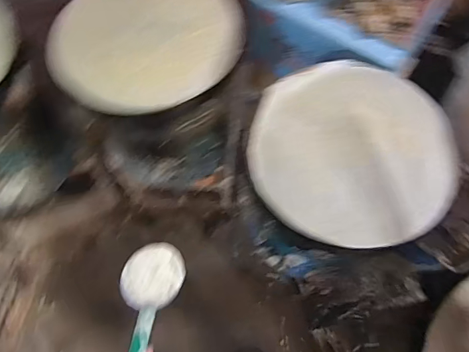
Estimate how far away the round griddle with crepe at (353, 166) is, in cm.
73.7
